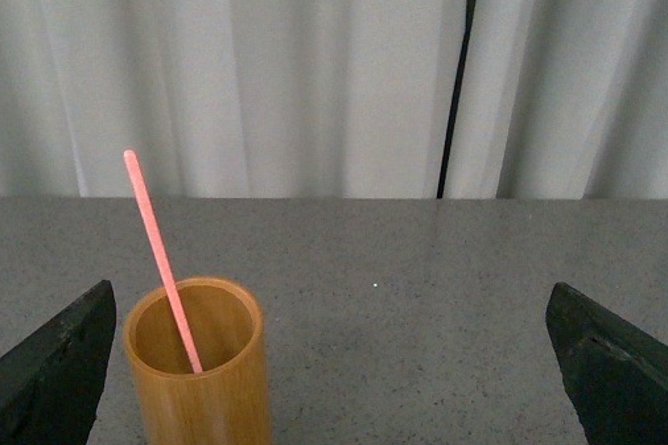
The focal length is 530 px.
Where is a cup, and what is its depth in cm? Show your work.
Pixel: (207, 423)
Edge pixels: (136, 388), (265, 379)
Span in pixels = sqrt((265 - 136)**2 + (388 - 379)**2) = 129 px
True span ~ 6.9 cm
Depth = focal length * true span / span in pixels = 530 * 6.9 / 129 = 28.3 cm
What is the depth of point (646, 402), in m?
0.076
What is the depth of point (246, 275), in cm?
52.2
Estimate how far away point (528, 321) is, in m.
0.461
